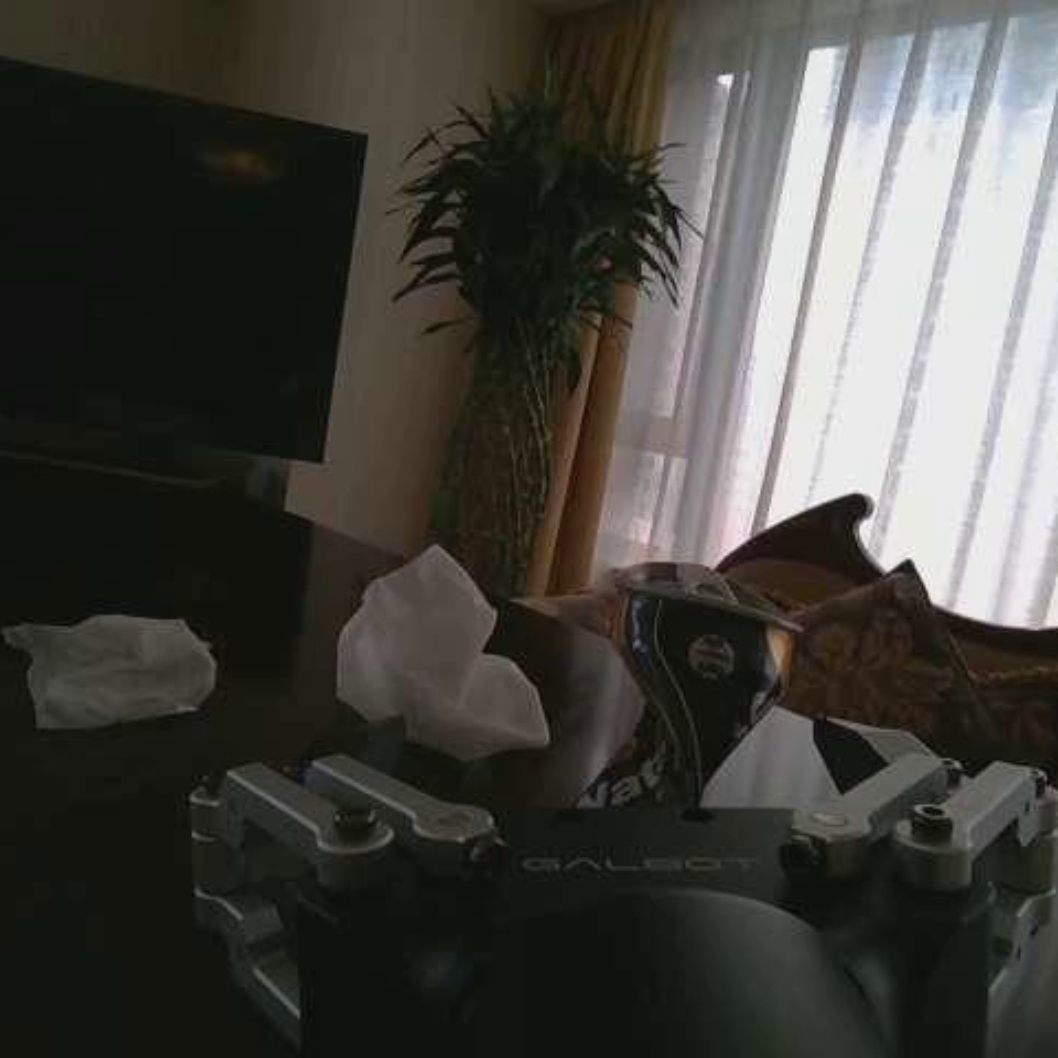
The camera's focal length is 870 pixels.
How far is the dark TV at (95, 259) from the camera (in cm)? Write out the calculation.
True size ≈ 89.9 cm
Edge pixels: (69, 423), (124, 86)
Apparent size = √((124 - 69)² + (423 - 86)²) = 341 px
Depth = focal length · true size / apparent size = 870 · 89.9 / 341 = 229.4 cm
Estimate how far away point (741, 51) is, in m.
2.623
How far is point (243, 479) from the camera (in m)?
2.541
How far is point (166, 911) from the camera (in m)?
0.225
